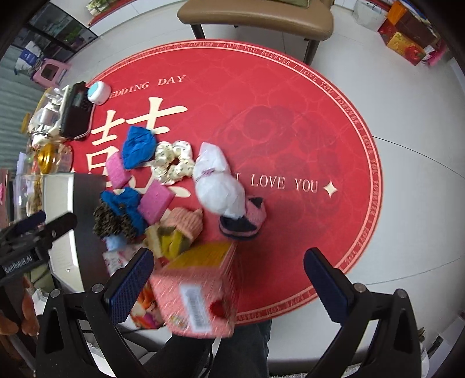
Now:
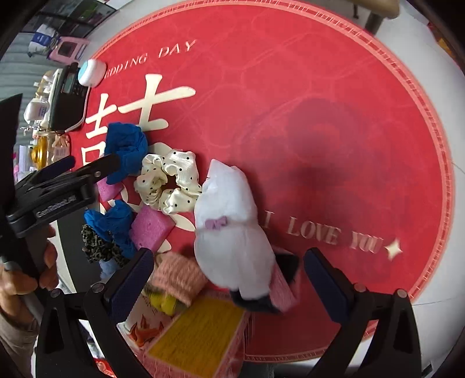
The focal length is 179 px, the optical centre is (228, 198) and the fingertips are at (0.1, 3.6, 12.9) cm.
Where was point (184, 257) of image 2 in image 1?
[185, 209]
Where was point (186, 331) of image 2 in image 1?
[191, 255]
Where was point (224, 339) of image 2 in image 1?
[220, 255]
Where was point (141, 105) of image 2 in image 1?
[147, 118]
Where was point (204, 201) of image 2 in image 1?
[200, 163]
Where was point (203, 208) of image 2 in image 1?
[199, 167]
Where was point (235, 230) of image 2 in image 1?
[219, 175]
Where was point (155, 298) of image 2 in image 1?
[165, 239]
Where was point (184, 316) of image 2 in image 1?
[187, 252]
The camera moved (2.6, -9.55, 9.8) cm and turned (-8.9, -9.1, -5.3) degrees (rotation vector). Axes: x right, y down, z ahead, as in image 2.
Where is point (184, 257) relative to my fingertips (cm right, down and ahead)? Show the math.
Same point in image 1: (185, 209)
Lens distortion: small
Without the rotation = (185, 209) rotated by (8.9, 9.1, 5.3) degrees = (215, 179)
Parallax in y = 179 − 257 = -78 px
Pixels from centre = 179 − 198 = -19 px
Depth = (focal length × move down − pixels from centre × move ahead) ÷ parallax = (179 × (-9.55) − (-19) × 9.8) ÷ (-78) = (-1709.45 − (-186.2)) ÷ (-78) = -1523.25 ÷ (-78) = 19.5 cm
Right of the camera ≈ -5.1 cm
Down from the camera ≈ 6.8 cm
Offset = (right, down, depth) − fingertips = (-5.1, 6.8, 19.5) − (0.1, 3.6, 12.9) = (-5.2, 3.2, 6.6) cm
Is that point where the fingertips would close? no
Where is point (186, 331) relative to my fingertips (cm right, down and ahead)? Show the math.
Same point in image 1: (191, 255)
Lens distortion: too large to triangulate
Depth by eye ≈ 13.9 cm
Right of the camera ≈ -4.1 cm
Down from the camera ≈ 13.2 cm
Offset = (right, down, depth) − fingertips = (-4.1, 13.2, 13.9) − (0.1, 3.6, 12.9) = (-4.2, 9.6, 1.0) cm
Is that point where the fingertips would close? no
